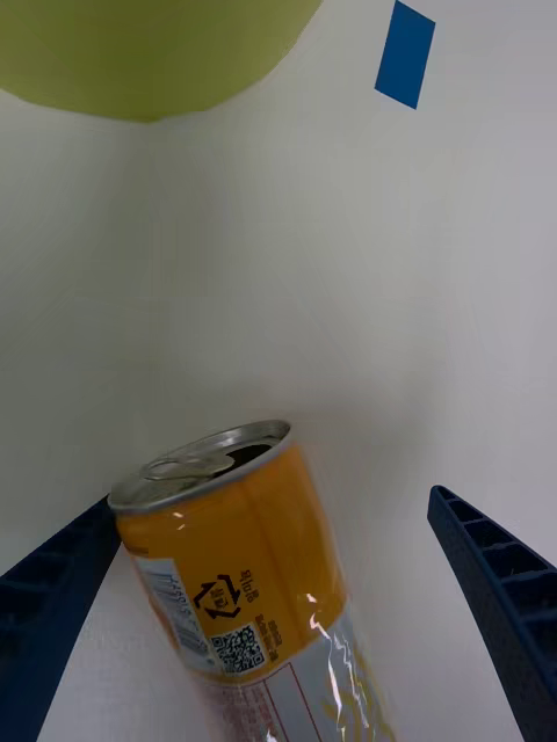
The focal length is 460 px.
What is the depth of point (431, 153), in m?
0.179
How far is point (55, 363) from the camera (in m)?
0.136
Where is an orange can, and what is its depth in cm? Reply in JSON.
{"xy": [239, 555], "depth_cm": 10.0}
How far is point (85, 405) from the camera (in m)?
0.139
